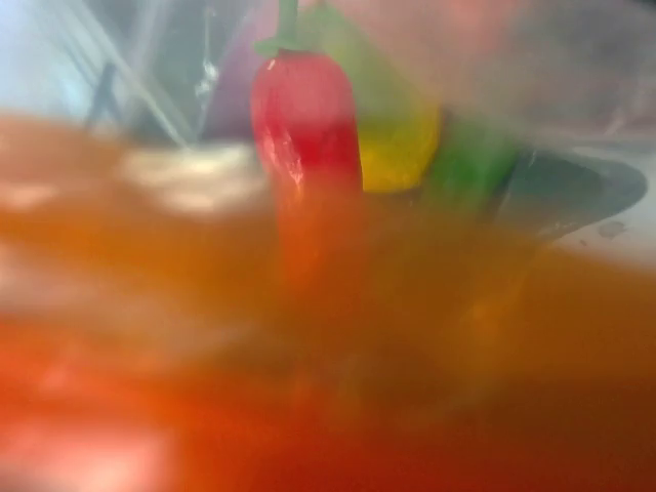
**Estimate, in the real 3D scene, the distance from the surface at (111, 19) to the surface at (19, 22). Round it.**
8in.

**The surface at (55, 67) — depth? Round it.**
18in.

**The surface at (179, 86) or the surface at (95, 41): which one is nearer the camera?**
The surface at (179, 86).

**Identify whichever of the surface at (108, 25) and the surface at (19, 22) lies farther from the camera.**
The surface at (19, 22).

